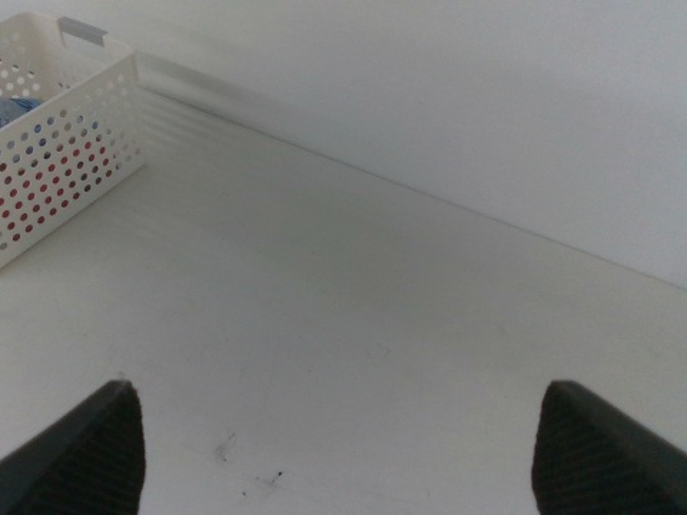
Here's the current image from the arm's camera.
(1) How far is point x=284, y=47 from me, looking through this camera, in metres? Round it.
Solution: 0.72m, roughly.
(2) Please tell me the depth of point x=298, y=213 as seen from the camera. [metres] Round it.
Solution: It's 0.71m away.
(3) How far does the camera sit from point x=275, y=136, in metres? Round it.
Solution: 0.82m from the camera.
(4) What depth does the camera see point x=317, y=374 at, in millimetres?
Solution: Approximately 567mm.
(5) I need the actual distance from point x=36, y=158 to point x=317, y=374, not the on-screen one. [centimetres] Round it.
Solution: That's roughly 34cm.
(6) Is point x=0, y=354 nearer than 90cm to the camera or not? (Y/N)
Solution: Y
